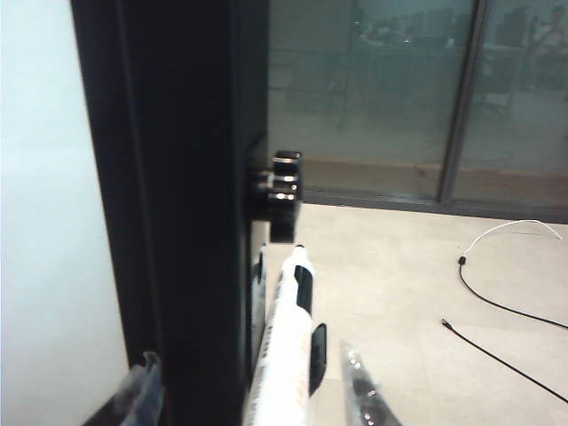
- How big is the gap between the gripper tips and the black bracket @ x=280, y=190 in inches? Just the number.
= 1.7
- how far sideways is the pen @ x=286, y=356 from the tool tip
[inches] Just the number. Use signs: + is left.
= -0.3
- Could you estimate how far the pen @ x=286, y=356 is from the camera in inches? Just the number.
= 4.2
